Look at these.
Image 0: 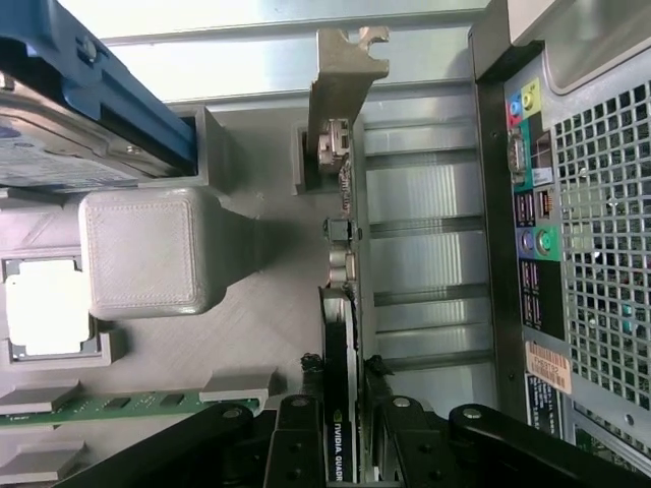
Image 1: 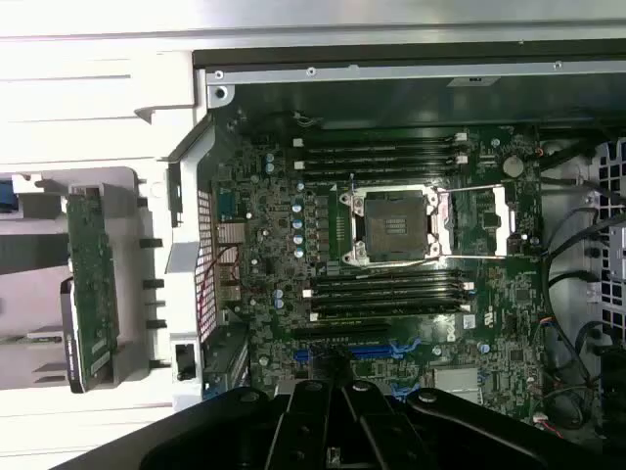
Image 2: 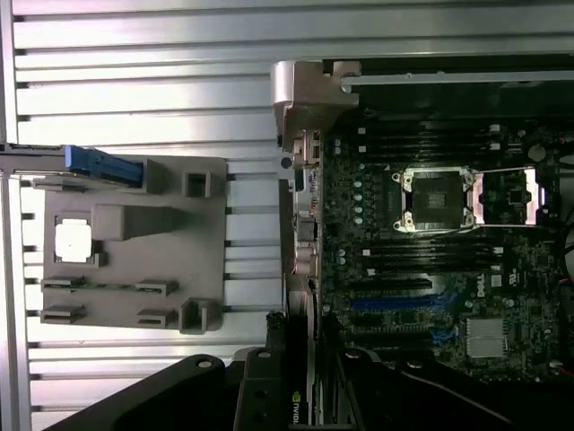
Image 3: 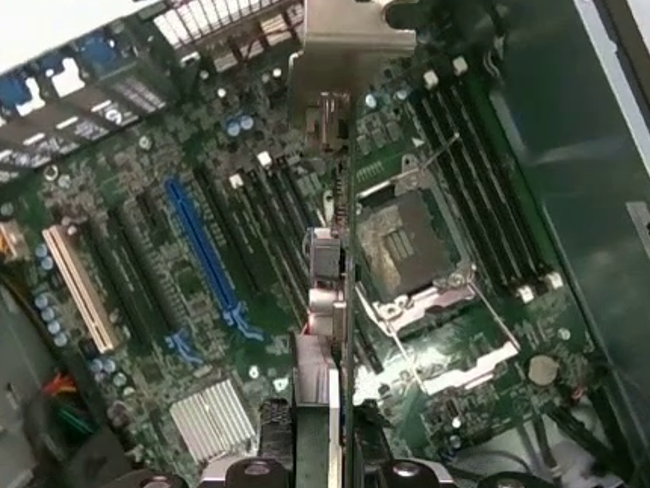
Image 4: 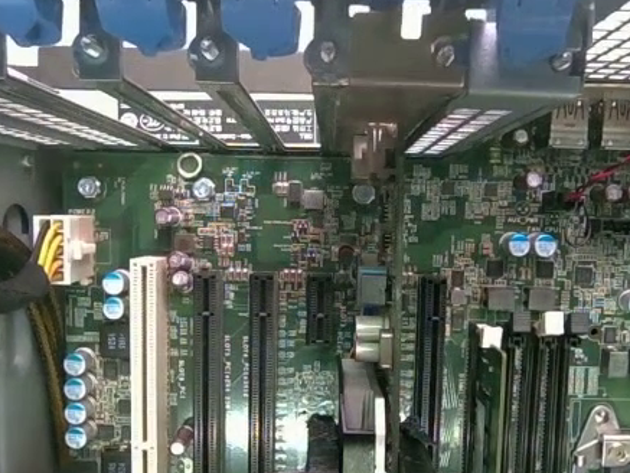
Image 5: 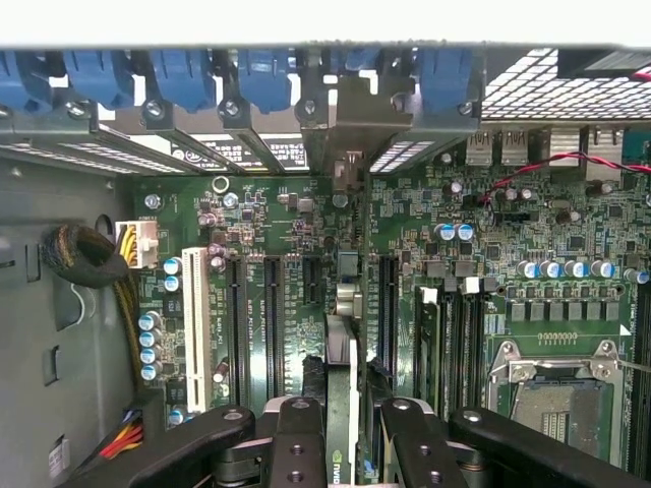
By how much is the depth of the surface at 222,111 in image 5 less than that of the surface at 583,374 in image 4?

10.4 cm

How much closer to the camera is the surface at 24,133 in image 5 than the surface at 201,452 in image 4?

10.4 cm

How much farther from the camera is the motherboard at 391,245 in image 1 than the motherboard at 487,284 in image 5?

15.4 cm

